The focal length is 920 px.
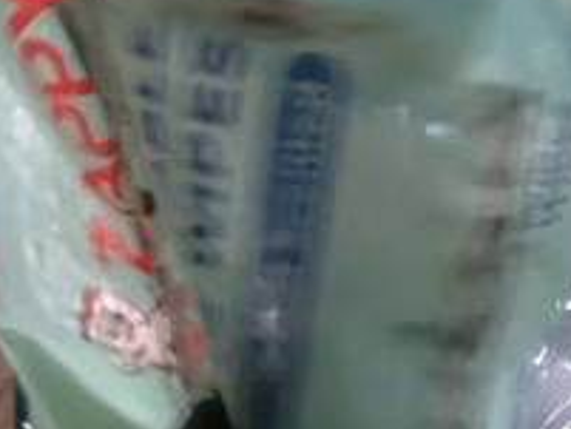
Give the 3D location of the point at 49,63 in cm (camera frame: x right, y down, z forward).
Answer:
(-2.4, -1.5, 9.3)

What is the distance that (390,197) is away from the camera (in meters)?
0.08

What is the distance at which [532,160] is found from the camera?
8.4 centimetres

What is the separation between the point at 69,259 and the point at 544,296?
0.05 meters

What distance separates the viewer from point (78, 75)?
0.09 meters

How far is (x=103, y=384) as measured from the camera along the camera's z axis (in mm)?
109

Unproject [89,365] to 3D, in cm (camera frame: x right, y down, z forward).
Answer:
(-2.2, 1.7, 10.8)

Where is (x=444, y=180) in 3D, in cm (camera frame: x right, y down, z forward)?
(1.4, -0.3, 8.0)

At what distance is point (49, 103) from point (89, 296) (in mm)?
22

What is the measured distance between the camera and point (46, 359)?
0.361 ft

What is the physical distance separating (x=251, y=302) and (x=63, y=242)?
0.100ft

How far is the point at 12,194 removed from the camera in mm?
102

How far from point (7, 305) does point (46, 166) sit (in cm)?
1.9

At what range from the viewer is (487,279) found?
8.2 cm

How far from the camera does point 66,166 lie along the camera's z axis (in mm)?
98

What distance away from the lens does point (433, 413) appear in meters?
0.08
